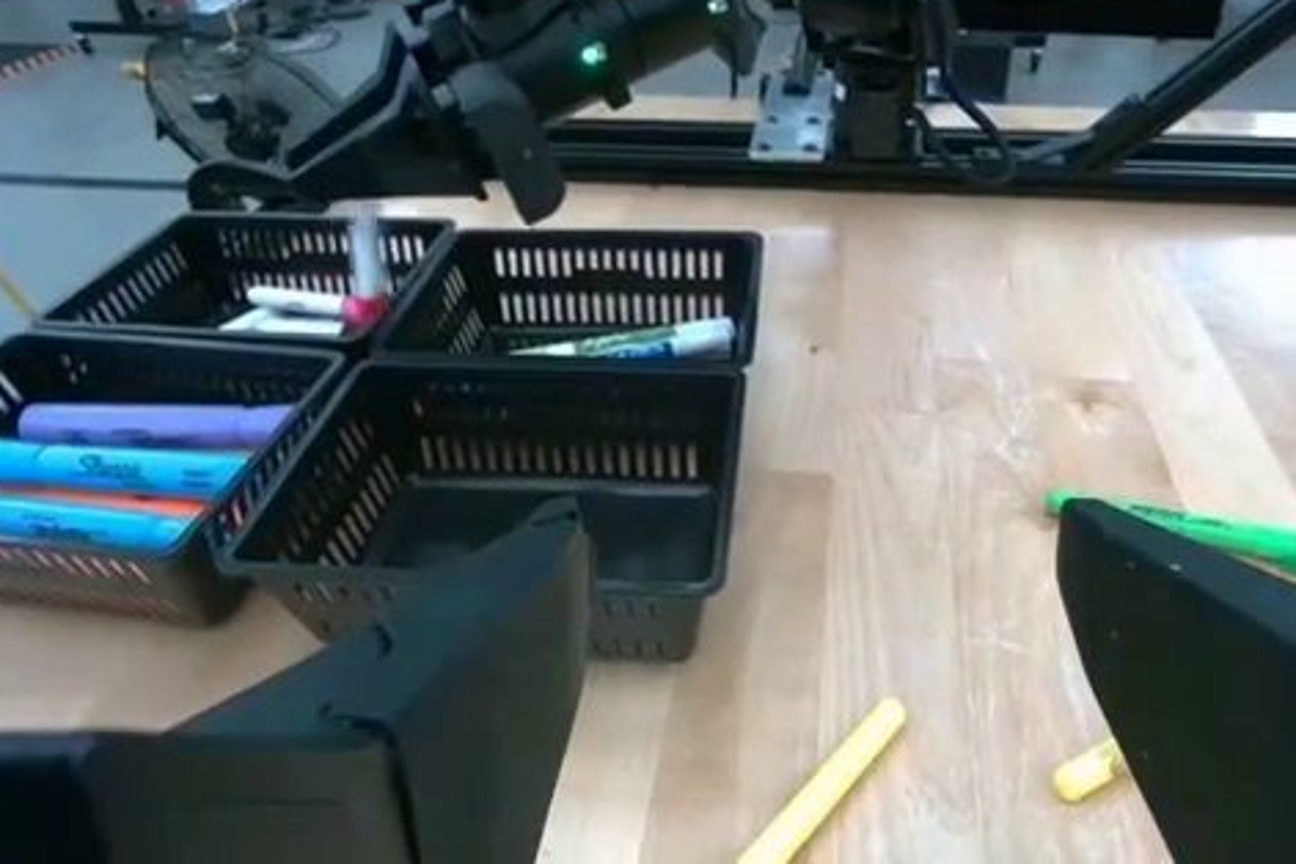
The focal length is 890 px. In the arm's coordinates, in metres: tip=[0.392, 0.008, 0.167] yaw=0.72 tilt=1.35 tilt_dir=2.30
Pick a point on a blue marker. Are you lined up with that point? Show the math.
Blue marker: at (92, 460)
Going straight down, the gripper lands: below the picture
Error right in the picture: about -0.257 m
Error up in the picture: about 0.182 m
Picture right, in the arm's axes = (cos(yaw), sin(yaw)) = (cos(0.72), sin(0.72)) = (0.752, 0.659)
Picture up, in the arm's axes = (-sin(yaw), cos(yaw)) = (-0.659, 0.752)
Move = error right * picture right + error up * picture up = -0.257 * (0.752, 0.659) + 0.182 * (-0.659, 0.752) = (-0.313, -0.032) m
New position = tip + move = (0.392, 0.008) + (-0.313, -0.032) = (0.079, -0.024) m
Distance to move = sqrt((-0.313)^2 + (-0.032)^2) = 0.315 m
Lined up (within 0.02 m)? 0.315 >= 0.02, so no
